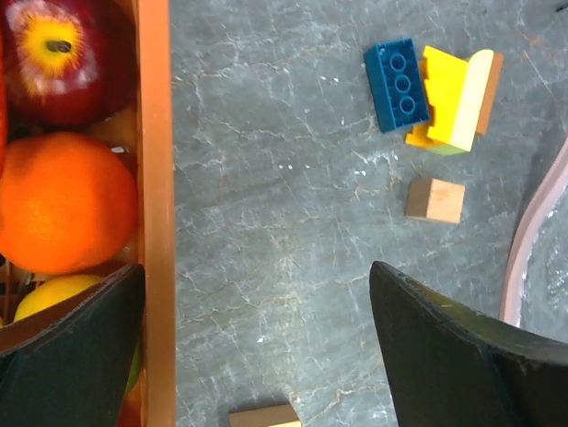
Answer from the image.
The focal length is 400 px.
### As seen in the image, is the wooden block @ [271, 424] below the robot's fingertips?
Yes.

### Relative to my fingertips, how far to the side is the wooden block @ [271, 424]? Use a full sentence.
The lateral move that lines the hand up with the wooden block @ [271, 424] is 8 millimeters right.

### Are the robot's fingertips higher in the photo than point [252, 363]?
Yes.

